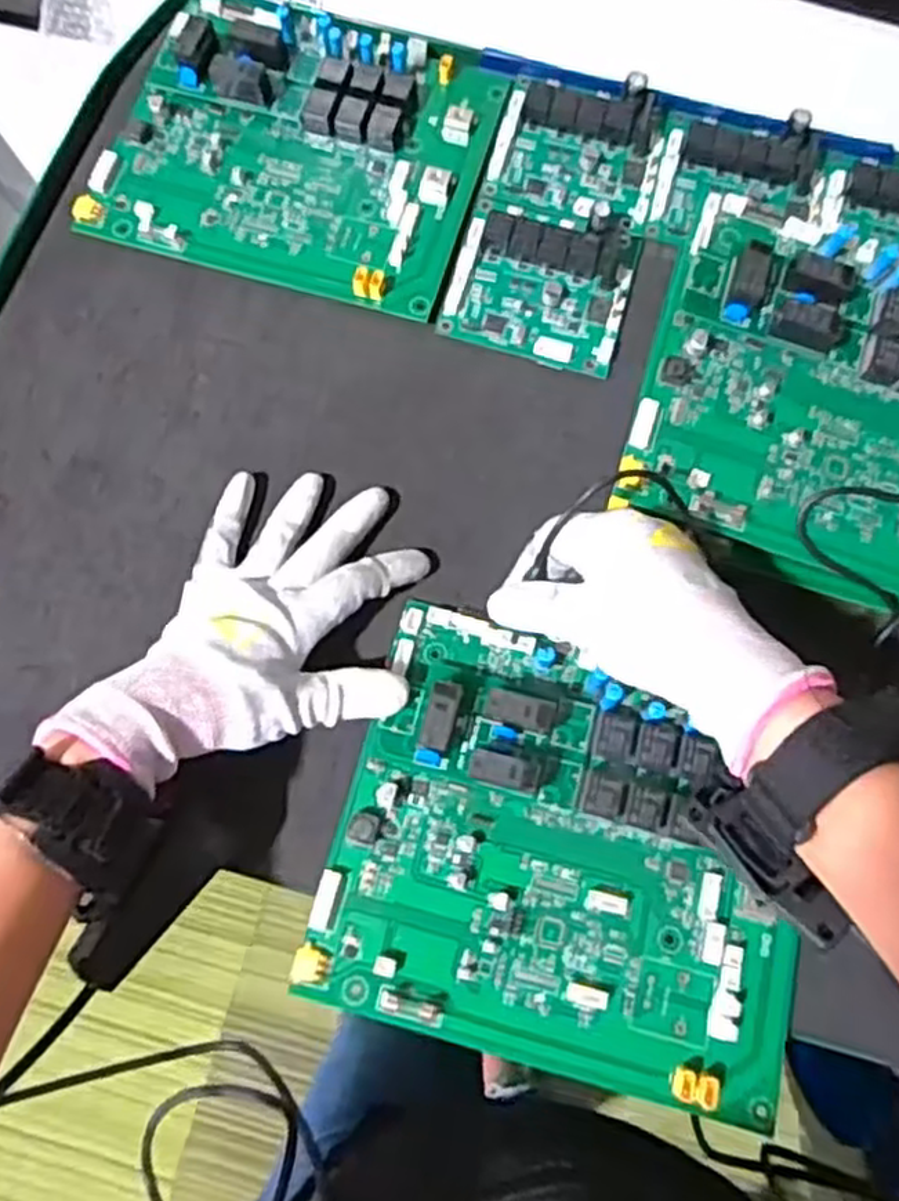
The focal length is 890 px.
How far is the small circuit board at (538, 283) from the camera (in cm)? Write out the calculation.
Edges: (453, 267), (626, 309)
True size ~ 9.6 cm
Apparent size = sqrt((626 - 453)**2 + (309 - 267)**2) = 178 px
Depth = focal length * true size / apparent size = 890 * 9.6 / 178 = 48.0 cm
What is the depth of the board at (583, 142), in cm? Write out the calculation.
Edges: (493, 145), (657, 171)
True size ~ 9.4 cm
Apparent size = sqrt((657 - 493)**2 + (171 - 145)**2) = 166 px
Depth = focal length * true size / apparent size = 890 * 9.4 / 166 = 50.4 cm
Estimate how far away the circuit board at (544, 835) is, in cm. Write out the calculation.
Edges: (344, 801), (800, 943)
True size ~ 20.3 cm
Apparent size = sqrt((800 - 344)**2 + (943 - 801)**2) = 478 px
Depth = focal length * true size / apparent size = 890 * 20.3 / 478 = 37.8 cm
